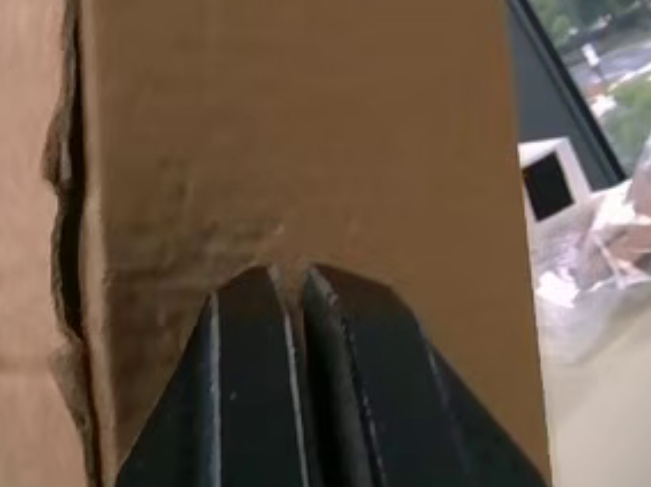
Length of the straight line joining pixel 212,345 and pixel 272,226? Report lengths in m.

0.032 metres

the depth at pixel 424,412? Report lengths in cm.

7.0 centimetres

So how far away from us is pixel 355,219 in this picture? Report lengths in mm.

115 millimetres

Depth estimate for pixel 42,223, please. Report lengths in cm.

10.1 centimetres

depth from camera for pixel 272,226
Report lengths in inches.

4.1 inches

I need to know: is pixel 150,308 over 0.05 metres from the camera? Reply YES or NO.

YES

